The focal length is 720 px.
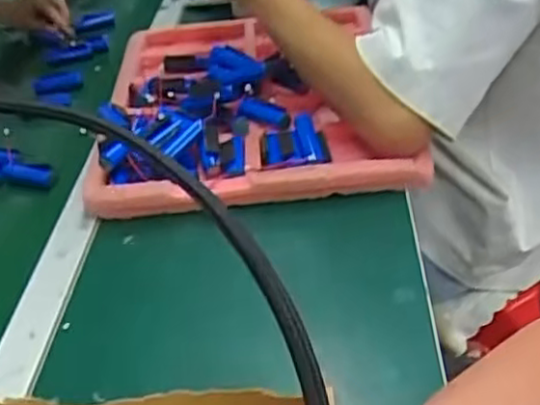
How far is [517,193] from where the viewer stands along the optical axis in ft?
2.678

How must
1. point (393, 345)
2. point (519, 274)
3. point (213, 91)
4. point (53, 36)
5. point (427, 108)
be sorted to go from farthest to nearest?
point (53, 36)
point (519, 274)
point (213, 91)
point (427, 108)
point (393, 345)

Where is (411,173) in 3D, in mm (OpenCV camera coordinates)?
(130, -27, 670)

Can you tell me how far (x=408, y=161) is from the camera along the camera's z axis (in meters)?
0.674

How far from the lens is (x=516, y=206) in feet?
2.705

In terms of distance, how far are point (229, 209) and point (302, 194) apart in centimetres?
7.0

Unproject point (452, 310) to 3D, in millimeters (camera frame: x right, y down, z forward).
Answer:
(227, 135, 902)

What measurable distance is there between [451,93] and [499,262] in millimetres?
308

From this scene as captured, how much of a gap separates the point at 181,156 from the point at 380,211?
0.198 m

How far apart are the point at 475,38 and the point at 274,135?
0.687 ft

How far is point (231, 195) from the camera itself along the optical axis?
669 mm

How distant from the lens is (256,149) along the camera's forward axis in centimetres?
72.7

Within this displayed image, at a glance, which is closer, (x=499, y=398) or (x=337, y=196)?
(x=499, y=398)

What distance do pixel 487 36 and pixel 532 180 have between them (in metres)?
0.220

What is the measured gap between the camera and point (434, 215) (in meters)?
0.840

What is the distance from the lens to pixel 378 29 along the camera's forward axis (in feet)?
2.193

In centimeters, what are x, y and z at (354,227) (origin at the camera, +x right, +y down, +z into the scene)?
(7.7, 2.3, 65.9)

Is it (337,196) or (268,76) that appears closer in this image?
(337,196)

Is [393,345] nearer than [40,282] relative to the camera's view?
Yes

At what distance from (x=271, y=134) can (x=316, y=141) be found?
0.047 metres

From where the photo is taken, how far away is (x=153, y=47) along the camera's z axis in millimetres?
1025

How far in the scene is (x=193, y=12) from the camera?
3.913ft

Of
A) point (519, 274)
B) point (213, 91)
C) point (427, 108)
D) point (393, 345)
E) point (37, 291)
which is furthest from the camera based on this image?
point (519, 274)
